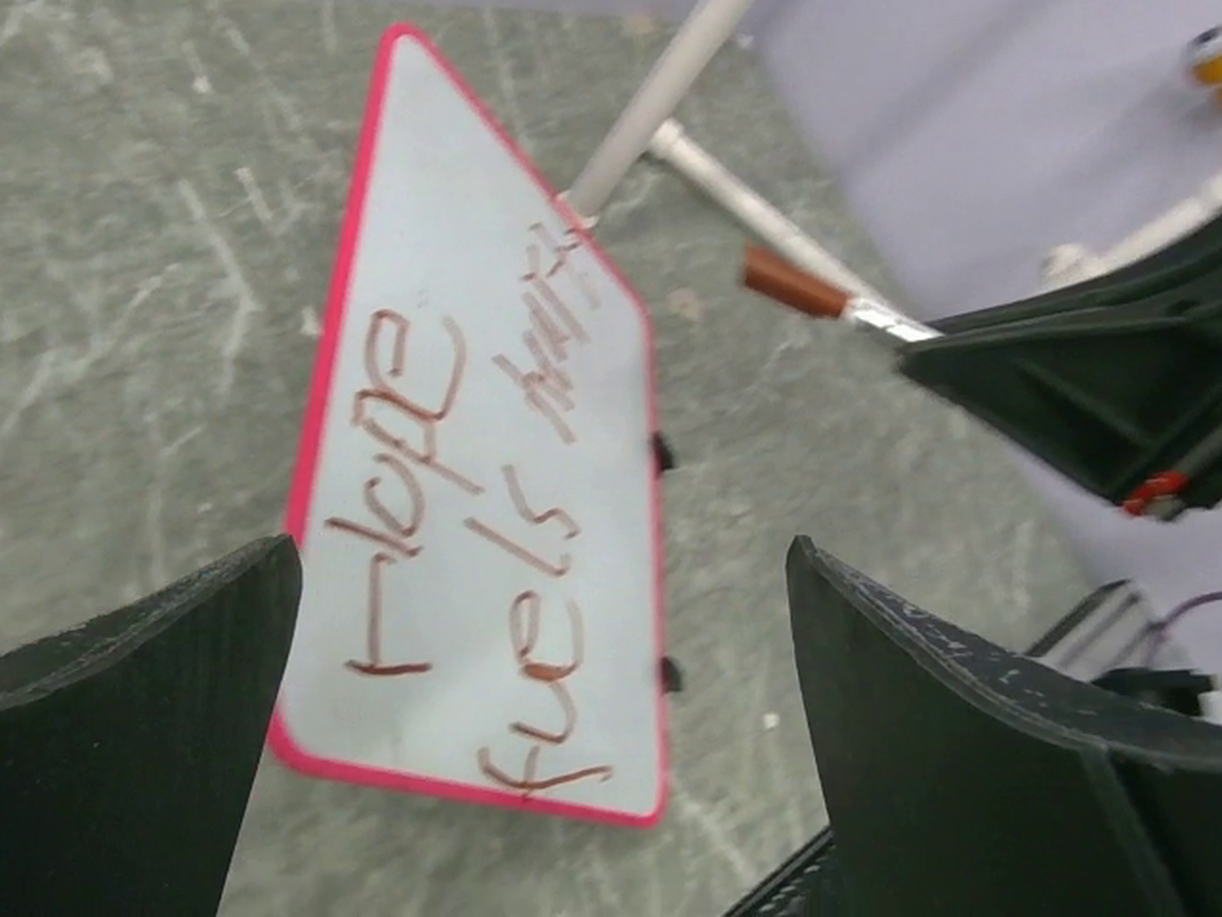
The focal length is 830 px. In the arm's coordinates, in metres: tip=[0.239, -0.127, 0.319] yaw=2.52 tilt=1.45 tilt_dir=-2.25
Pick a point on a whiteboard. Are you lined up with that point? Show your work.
Whiteboard: at (474, 686)
Spot straight below the gripper: (351, 734)
Gap right in the picture ≈ 0.053 m
Gap up in the picture ≈ 0.032 m
Picture right, in the arm's axes = (cos(yaw), sin(yaw)) = (cos(2.52), sin(2.52)) = (-0.813, 0.582)
Picture up, in the arm's axes = (-sin(yaw), cos(yaw)) = (-0.582, -0.813)
Move = gap right × picture right + gap up × picture up = 0.053 × (-0.813, 0.582) + 0.032 × (-0.582, -0.813) = (-0.062, 0.005) m
Goal = tip + move = (0.239, -0.127) + (-0.062, 0.005) = (0.177, -0.122) m
Length of the move = √((-0.062)² + 0.005²) = 0.062 m
Lined up (within 0.02 m)? 0.062 ≥ 0.02, so no
